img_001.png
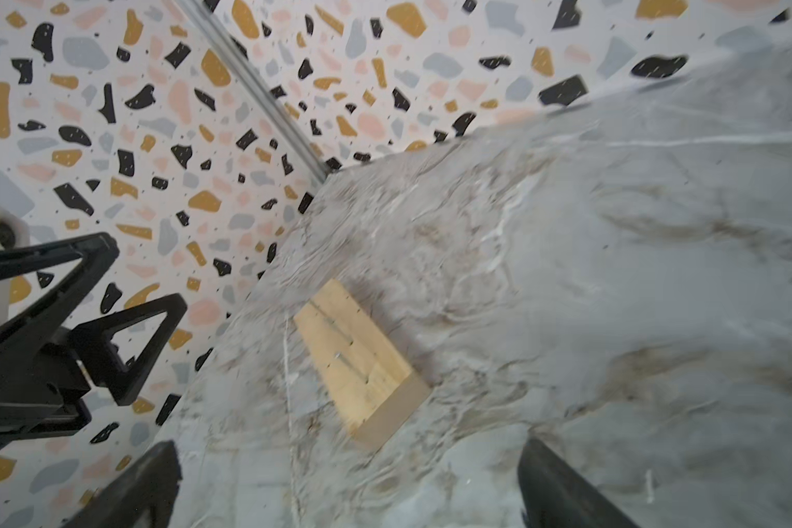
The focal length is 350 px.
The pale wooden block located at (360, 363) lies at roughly 35.3 cm from the camera.
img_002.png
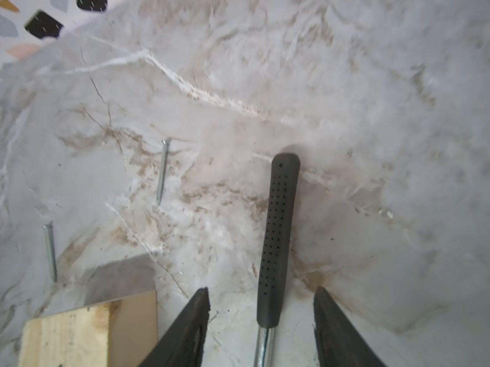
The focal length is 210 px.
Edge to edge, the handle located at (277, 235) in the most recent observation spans 1.7 cm.
